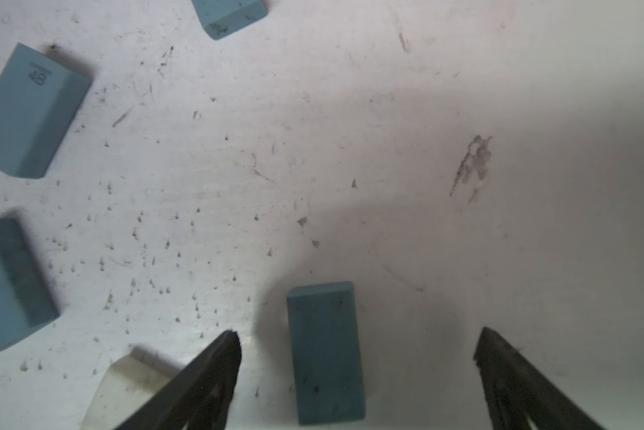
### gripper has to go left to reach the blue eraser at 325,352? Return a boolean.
true

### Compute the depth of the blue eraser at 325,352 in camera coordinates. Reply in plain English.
The camera is separated from the blue eraser at 325,352 by 9.6 centimetres.

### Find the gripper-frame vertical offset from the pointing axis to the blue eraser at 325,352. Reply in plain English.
In the eye-in-hand camera, the up/down gap between the gripper's aim and the blue eraser at 325,352 is 0.3 centimetres down.

